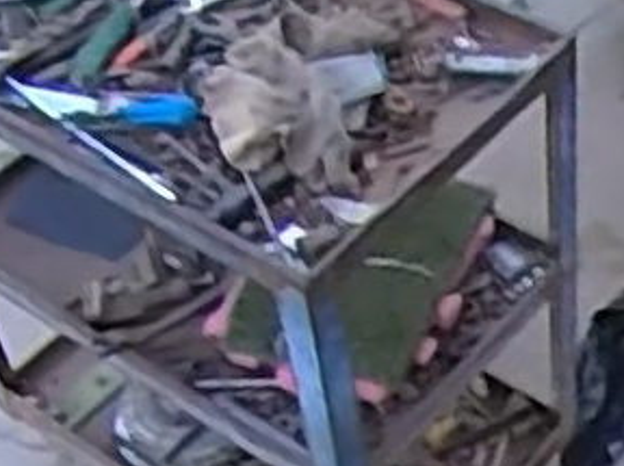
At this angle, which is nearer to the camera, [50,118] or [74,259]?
[50,118]

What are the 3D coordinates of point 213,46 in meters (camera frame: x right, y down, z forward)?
(-0.099, -0.188, 1.551)

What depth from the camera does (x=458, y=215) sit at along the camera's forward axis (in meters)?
1.685

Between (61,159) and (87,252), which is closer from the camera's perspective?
(61,159)

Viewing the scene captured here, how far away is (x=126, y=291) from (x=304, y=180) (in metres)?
0.457

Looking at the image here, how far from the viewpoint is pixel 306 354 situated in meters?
1.378

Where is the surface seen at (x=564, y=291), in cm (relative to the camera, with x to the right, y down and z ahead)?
(29.6, 6.9, 175.7)

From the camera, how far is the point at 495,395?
1973mm

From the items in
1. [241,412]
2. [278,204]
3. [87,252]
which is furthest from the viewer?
[87,252]

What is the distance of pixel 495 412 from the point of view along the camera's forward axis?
1973mm

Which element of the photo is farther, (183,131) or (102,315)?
(102,315)

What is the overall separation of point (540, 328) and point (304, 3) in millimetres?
476

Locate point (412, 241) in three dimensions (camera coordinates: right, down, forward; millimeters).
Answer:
(112, 10, 1684)

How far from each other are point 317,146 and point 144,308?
17.61 inches

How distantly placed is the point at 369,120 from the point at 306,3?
0.215 metres

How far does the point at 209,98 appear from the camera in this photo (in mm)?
1466

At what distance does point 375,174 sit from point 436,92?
123 millimetres

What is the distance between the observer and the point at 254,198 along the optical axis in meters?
1.392

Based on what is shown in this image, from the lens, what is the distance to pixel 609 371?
201.9 cm

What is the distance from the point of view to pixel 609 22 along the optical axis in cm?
252.5

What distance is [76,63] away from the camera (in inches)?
62.21

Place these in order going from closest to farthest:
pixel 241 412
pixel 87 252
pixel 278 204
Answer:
pixel 278 204 → pixel 241 412 → pixel 87 252

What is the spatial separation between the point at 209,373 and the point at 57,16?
0.415 metres
